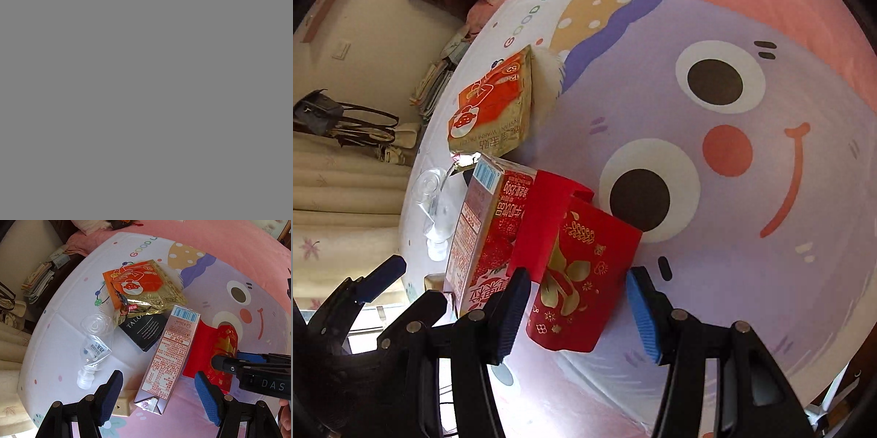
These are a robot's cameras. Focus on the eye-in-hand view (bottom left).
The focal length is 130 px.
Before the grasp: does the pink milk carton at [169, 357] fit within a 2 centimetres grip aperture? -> no
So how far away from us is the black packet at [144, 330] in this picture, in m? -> about 0.196 metres
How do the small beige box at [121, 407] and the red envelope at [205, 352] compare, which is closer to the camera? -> the small beige box
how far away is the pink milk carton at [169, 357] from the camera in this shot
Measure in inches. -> about 5.7 inches
